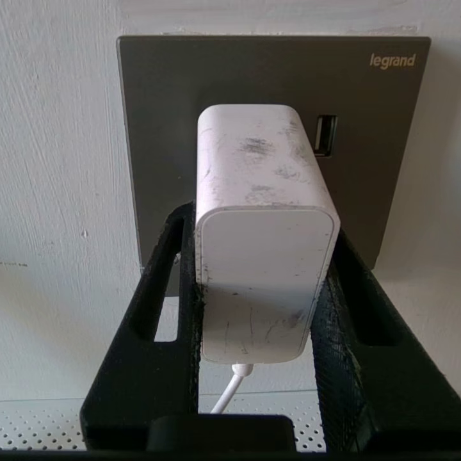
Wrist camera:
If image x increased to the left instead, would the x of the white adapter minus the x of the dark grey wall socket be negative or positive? Positive.
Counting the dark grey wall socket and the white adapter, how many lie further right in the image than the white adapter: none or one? One.
